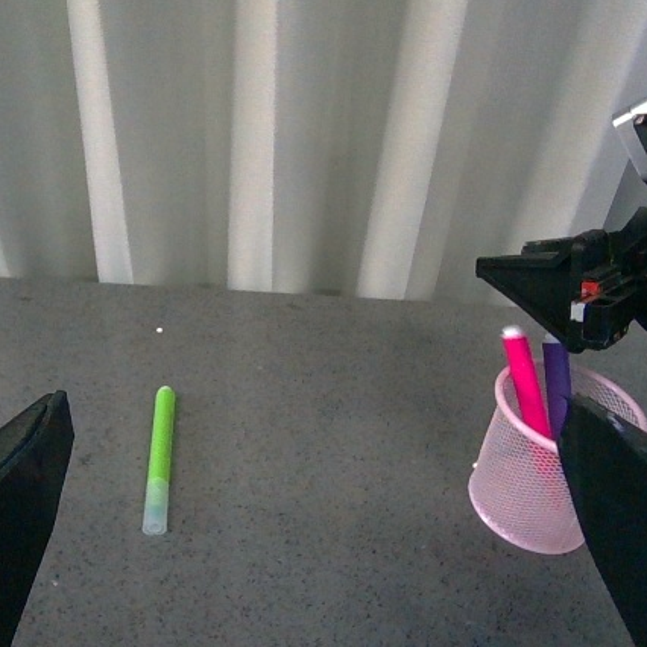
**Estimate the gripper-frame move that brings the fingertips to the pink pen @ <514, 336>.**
Right 14.9 centimeters / down 13.8 centimeters / forward 22.6 centimeters

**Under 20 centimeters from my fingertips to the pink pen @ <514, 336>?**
Nope

